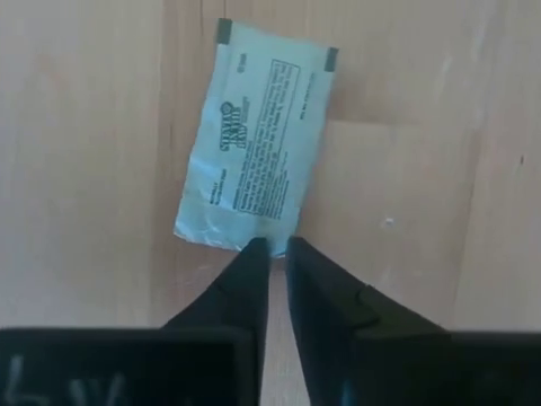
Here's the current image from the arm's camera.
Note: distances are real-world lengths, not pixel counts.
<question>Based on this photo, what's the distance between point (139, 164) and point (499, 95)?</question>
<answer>About 94 mm.</answer>
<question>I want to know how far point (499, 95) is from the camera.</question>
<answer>About 98 mm.</answer>
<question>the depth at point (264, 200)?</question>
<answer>About 95 mm.</answer>
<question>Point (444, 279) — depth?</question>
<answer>About 104 mm.</answer>
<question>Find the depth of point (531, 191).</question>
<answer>About 103 mm.</answer>
